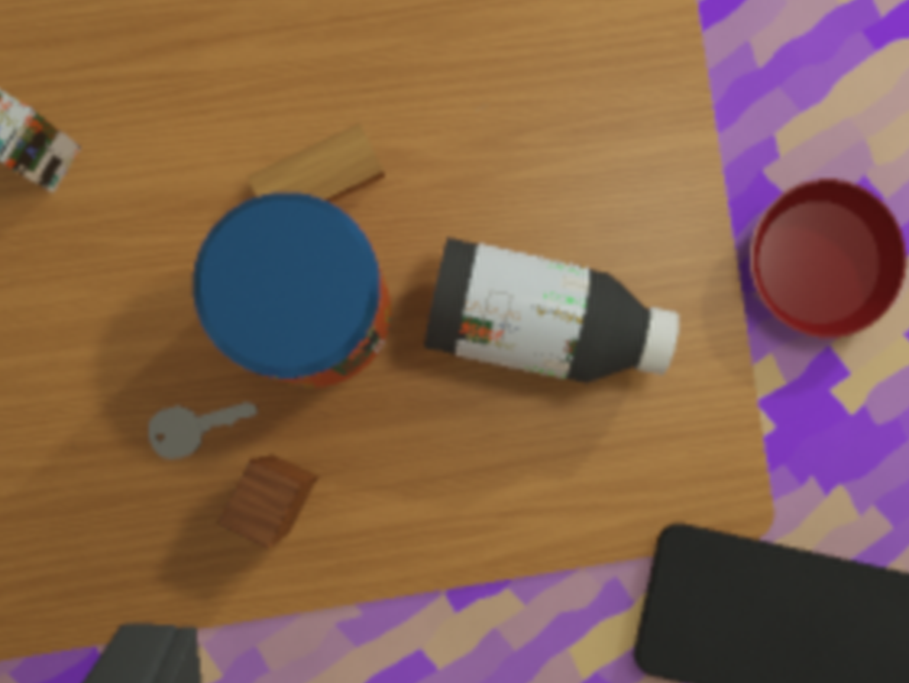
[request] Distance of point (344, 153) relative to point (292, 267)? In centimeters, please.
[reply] 11.8
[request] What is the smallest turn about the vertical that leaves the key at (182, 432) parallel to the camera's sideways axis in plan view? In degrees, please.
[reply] 17
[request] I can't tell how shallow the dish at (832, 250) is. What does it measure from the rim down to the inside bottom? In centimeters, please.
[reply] 1.5
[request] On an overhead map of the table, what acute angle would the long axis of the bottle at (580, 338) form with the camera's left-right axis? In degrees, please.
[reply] 12
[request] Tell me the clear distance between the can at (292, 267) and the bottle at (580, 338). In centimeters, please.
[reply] 1.9
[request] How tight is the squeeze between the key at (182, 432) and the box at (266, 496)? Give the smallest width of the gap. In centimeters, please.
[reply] 2.1
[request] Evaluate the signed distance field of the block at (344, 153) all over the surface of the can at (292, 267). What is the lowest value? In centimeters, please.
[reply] 0.7
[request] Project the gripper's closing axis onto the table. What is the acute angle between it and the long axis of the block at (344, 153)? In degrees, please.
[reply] 27
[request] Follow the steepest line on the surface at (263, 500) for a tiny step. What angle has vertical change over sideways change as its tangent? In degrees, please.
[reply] 0
